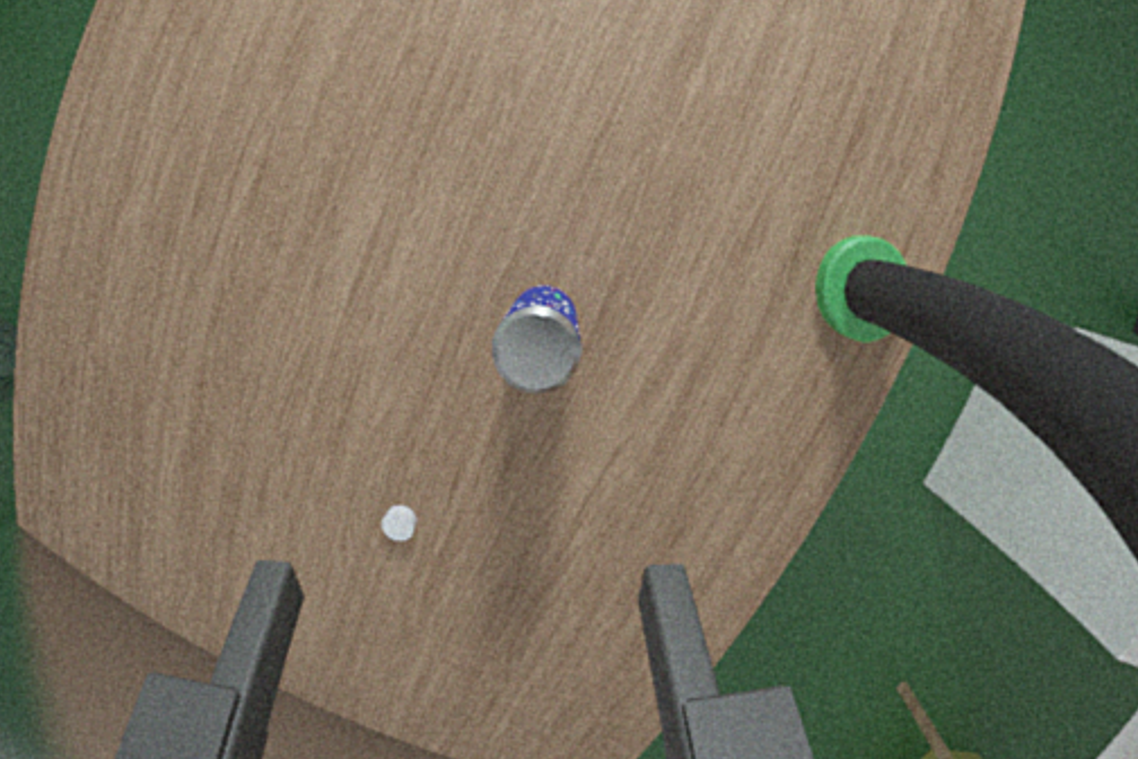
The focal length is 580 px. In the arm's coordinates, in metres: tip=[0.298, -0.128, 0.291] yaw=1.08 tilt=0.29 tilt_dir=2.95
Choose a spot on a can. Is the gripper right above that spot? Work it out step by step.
Can: pixel (538, 342)
Going straight down, the gripper lands at: (532, 345)
Error right in the picture ≈ 0.004 m
Error up in the picture ≈ 0.002 m
Picture right, in the arm's axes = (cos(yaw), sin(yaw)) = (cos(1.08), sin(1.08)) = (0.471, 0.882)
Picture up, in the arm's axes = (-sin(yaw), cos(yaw)) = (-0.882, 0.471)
Move = error right * picture right + error up * picture up = 0.004 * (0.471, 0.882) + 0.002 * (-0.882, 0.471) = (0.000, 0.004) m
Target = tip + move = (0.298, -0.128) + (0.000, 0.004) = (0.298, -0.124) m
Length of the move = sqrt(0.000^2 + 0.004^2) = 0.004 m
Lined up (within 0.02 m)? 0.004 < 0.02, so yes
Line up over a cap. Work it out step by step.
Cap: pixel (398, 522)
Going straight down, the gripper lands at: (532, 345)
Error right in the picture ≈ -0.128 m
Error up in the picture ≈ -0.190 m
Picture right, in the arm's axes = (cos(yaw), sin(yaw)) = (cos(1.08), sin(1.08)) = (0.471, 0.882)
Picture up, in the arm's axes = (-sin(yaw), cos(yaw)) = (-0.882, 0.471)
Move = error right * picture right + error up * picture up = -0.128 * (0.471, 0.882) + (-0.190) * (-0.882, 0.471) = (0.107, -0.202) m
Target = tip + move = (0.298, -0.128) + (0.107, -0.202) = (0.405, -0.330) m
Length of the move = sqrt(0.107^2 + (-0.202)^2) = 0.229 m
Lined up to begin with (within 0.02 m)? 0.229 >= 0.02, so no
